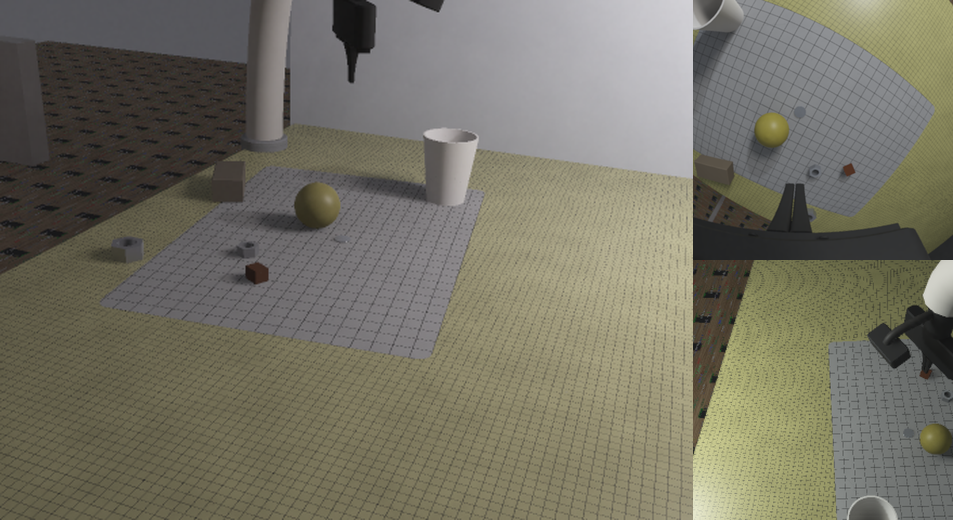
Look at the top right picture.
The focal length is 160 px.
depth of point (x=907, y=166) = 398 millimeters
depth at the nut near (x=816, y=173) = 372 millimeters
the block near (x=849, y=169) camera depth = 362 millimeters
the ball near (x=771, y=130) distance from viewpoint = 266 millimeters
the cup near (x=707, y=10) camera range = 192 millimeters
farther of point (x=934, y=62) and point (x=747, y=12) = point (x=934, y=62)
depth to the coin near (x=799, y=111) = 322 millimeters
